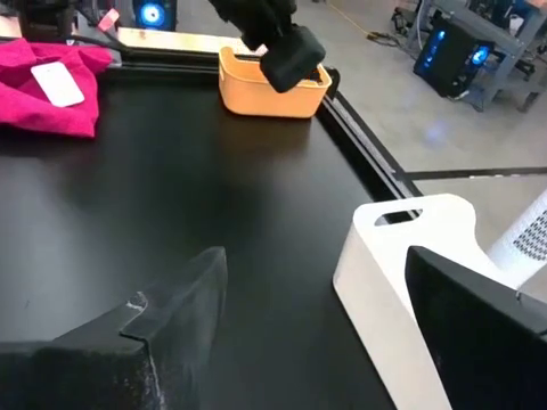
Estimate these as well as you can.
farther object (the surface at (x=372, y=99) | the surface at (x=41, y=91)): The surface at (x=372, y=99)
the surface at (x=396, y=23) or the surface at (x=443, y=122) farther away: The surface at (x=396, y=23)
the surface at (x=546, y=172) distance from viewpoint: 2.4 m
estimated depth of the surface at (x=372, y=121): 2.4 m
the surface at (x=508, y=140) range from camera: 2.7 m
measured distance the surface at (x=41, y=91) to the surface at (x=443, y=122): 2.7 m
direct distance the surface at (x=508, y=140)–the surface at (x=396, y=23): 1.9 m
